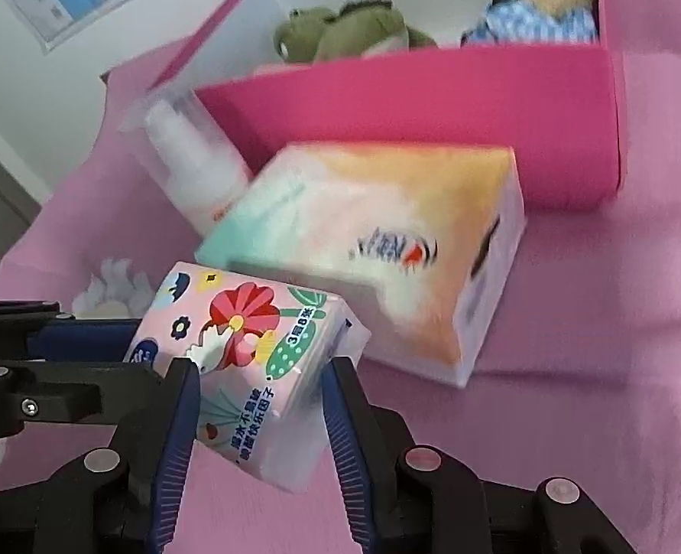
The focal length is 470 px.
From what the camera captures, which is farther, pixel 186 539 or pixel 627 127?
pixel 627 127

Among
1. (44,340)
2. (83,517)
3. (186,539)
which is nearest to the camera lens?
(83,517)

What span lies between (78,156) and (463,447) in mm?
1130

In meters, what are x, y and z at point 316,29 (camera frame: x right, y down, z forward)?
(-0.012, -0.176, 0.306)

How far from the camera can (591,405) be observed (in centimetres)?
15.6

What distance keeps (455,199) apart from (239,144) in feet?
0.504

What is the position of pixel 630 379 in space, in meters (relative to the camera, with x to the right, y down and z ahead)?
(0.113, 0.040, 0.154)

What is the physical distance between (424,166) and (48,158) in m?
1.281

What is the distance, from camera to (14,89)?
2.818 feet

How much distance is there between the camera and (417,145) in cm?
20.5

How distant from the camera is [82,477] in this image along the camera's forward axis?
0.067 meters

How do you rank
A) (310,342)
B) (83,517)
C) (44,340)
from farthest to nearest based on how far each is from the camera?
(44,340), (310,342), (83,517)

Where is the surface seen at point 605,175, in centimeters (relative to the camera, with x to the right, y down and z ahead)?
(11.8, -4.1, 18.1)

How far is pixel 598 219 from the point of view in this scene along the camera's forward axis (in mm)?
199

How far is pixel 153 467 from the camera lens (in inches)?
2.90

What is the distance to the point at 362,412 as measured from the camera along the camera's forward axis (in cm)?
9.6

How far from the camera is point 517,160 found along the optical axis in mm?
193

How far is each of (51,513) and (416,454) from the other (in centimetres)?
6.4

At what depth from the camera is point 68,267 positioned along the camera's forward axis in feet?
1.247

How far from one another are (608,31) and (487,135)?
70 millimetres

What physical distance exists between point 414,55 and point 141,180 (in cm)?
33.9

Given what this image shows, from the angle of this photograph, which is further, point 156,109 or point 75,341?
point 156,109

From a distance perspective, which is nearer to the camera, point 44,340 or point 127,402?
point 127,402
